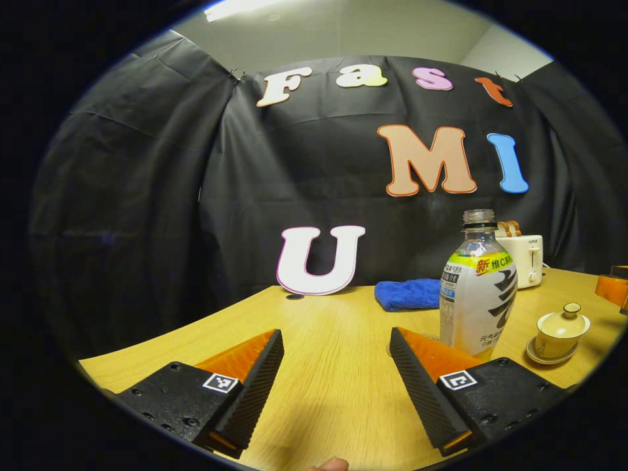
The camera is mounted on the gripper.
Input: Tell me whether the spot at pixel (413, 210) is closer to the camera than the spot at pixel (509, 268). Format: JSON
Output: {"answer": false}
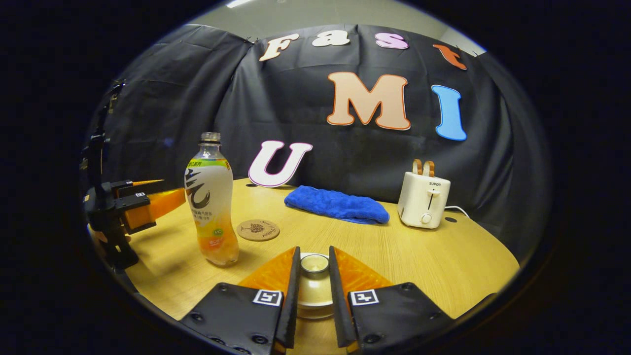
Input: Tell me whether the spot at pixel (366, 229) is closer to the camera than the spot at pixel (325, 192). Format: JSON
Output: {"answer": true}
